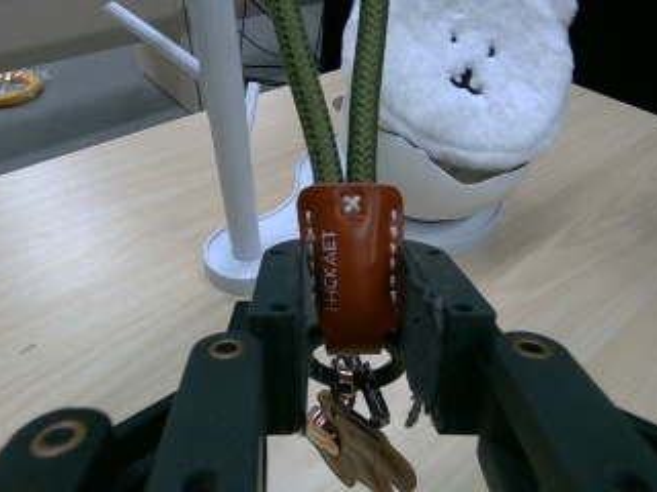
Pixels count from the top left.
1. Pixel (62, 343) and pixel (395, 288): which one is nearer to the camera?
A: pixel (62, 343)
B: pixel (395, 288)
B
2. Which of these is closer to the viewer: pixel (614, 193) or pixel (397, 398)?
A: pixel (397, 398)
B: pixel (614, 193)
A
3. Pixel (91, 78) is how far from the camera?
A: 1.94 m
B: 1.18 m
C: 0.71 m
A
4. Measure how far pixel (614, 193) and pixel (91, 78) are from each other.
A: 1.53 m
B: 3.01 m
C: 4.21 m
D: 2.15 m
D
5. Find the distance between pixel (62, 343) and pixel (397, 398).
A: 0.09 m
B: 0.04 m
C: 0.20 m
C
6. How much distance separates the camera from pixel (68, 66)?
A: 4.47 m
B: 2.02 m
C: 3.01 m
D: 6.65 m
B
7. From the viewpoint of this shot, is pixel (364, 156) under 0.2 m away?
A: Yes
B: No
A
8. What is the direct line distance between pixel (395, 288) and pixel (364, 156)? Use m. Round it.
0.03 m
